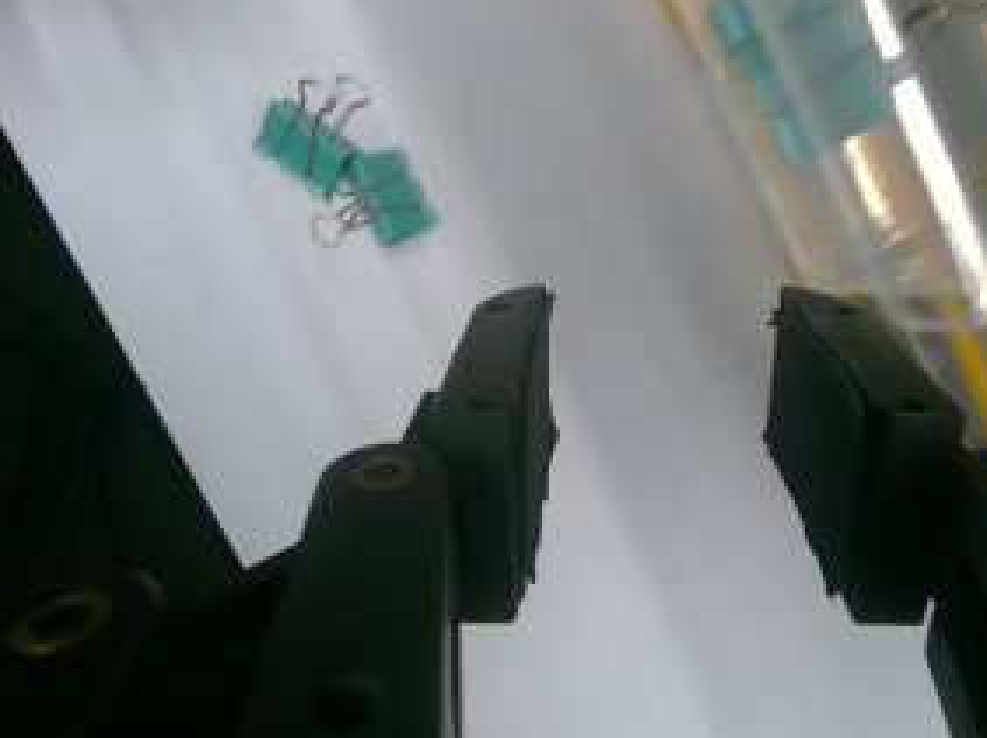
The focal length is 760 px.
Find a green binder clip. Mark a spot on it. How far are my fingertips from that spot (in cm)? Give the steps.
Where the fingertips would meet: at (660, 376), depth ≈ 11.2 cm
Green binder clip: at (309, 148), depth ≈ 35.8 cm
Ahead = object depth - fingertip depth = 35.8 - 11.2 = 24.6 cm
Right of the fingertips ≈ -14.6 cm
Down from the fingertips ≈ -9.3 cm
Total distance = √(ahead² + right² + down²) = √(24.6² + (-14.6)² + (-9.3)²) = 30.1 cm
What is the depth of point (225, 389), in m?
0.370
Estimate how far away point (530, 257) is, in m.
0.389
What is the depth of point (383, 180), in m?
0.365
